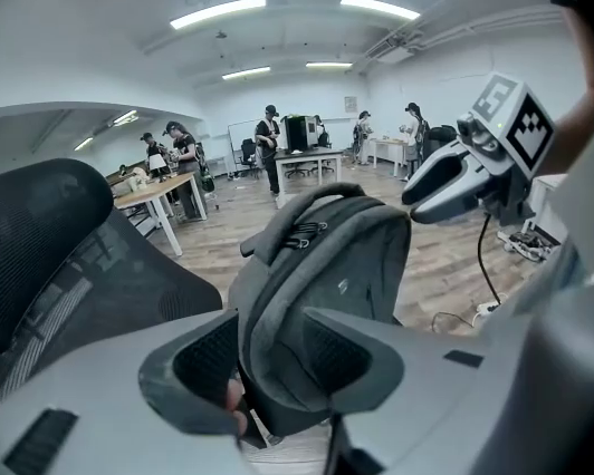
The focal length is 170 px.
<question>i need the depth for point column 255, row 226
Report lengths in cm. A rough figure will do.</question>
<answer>Point column 255, row 226 sits about 210 cm away.</answer>
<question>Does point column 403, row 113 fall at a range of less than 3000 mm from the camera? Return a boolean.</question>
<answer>False</answer>
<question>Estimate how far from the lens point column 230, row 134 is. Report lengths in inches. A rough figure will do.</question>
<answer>Somewhere near 192 in.</answer>
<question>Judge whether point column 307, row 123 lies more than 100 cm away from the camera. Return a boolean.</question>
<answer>True</answer>
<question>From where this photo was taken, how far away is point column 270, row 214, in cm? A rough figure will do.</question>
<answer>About 237 cm.</answer>
